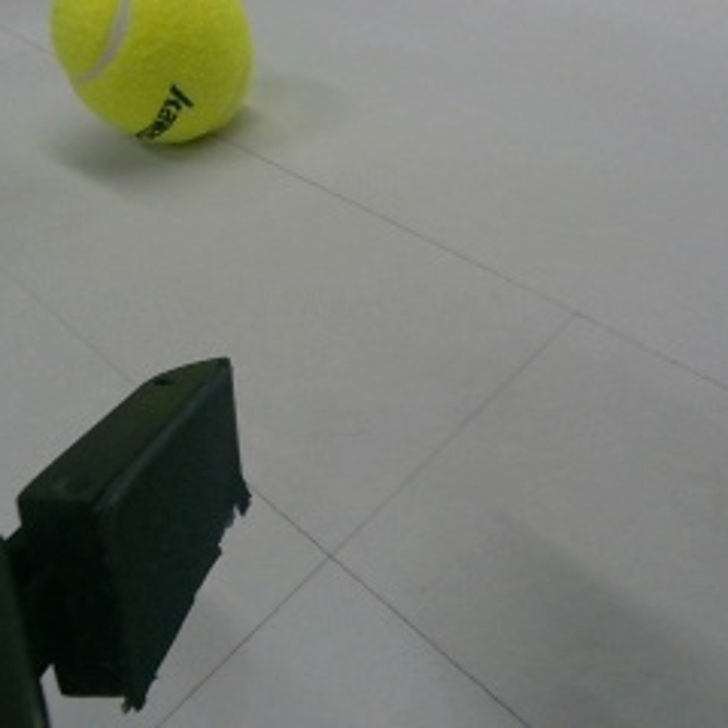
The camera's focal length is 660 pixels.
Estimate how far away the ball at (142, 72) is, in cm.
21.4
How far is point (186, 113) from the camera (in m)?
0.231
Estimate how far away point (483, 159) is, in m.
0.237
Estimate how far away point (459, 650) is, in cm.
12.2
